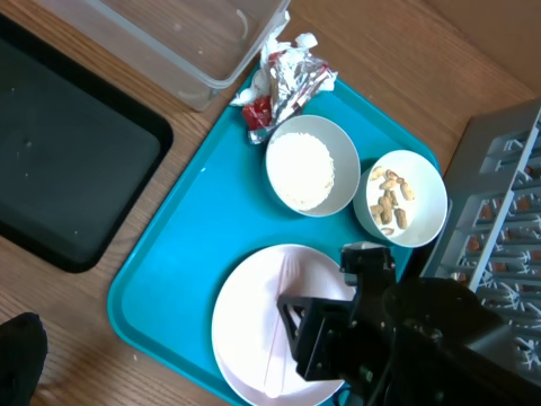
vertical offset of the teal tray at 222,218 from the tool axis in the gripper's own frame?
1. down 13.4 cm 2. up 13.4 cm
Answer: 1
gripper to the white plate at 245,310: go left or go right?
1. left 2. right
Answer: 2
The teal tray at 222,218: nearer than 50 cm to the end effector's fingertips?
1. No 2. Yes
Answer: 2
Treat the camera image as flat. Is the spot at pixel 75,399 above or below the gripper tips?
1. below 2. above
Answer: 1
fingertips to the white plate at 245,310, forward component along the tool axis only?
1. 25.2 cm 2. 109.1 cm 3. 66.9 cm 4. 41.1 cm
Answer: 1
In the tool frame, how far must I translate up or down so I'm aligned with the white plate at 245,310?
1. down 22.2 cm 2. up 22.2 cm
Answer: 1
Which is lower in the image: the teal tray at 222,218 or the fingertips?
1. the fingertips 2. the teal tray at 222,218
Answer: 1
